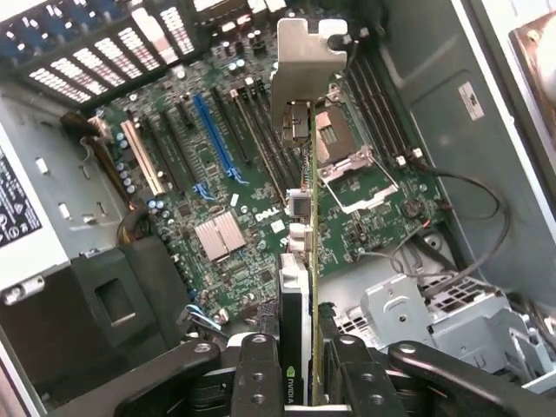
How far away does the open CPU socket at (347,165) sit from the point where this was shot in centimetres? Answer: 37.6
How far away does the small silver heatsink at (217,235) sit from the point where this was shot in centimetres? Answer: 37.6
How far away does the spot at (257,398) sit from the point where this was shot in centimetres? Answer: 7.5
